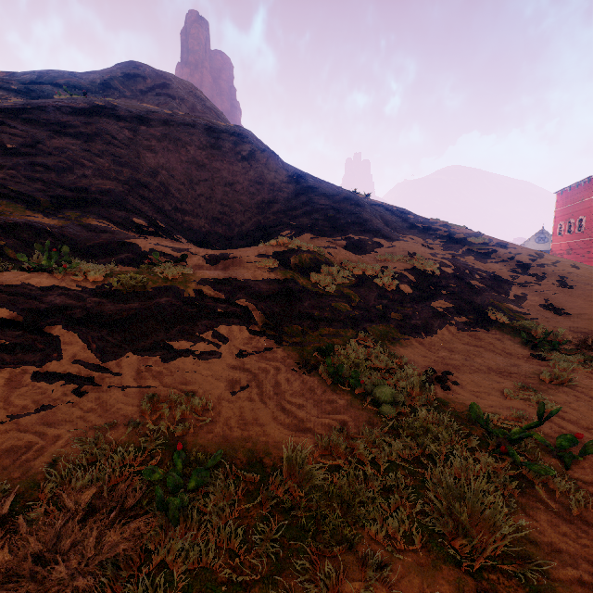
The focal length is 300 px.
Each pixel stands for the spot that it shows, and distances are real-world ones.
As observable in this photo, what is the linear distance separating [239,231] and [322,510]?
12594 mm

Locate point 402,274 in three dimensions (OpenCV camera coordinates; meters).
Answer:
(3.50, -0.72, 9.78)

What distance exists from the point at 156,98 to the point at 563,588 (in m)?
33.2

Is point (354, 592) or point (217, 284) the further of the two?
point (217, 284)

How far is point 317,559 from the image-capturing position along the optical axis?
2070 millimetres

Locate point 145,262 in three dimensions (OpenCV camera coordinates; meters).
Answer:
(-3.84, -0.86, 7.57)

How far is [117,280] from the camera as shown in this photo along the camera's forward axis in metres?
5.39

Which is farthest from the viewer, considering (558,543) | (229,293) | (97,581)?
(229,293)

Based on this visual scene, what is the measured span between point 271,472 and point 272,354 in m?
2.34

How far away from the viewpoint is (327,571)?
201 cm

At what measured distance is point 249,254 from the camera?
870 cm

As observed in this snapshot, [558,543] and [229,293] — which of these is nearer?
[558,543]

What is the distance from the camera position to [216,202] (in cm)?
1379

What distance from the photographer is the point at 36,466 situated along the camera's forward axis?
8.77ft

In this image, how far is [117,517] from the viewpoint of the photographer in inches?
85.2

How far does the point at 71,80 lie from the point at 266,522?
1257 inches

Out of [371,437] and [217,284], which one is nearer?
[371,437]

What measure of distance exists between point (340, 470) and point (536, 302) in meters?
11.5

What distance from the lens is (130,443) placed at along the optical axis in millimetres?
3043

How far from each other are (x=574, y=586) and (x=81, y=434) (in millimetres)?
4234

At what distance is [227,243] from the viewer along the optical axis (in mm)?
12844

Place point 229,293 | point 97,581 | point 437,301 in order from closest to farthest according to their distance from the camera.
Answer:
point 97,581, point 229,293, point 437,301

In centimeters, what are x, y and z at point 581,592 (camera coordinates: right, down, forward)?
(183, 190, 190)
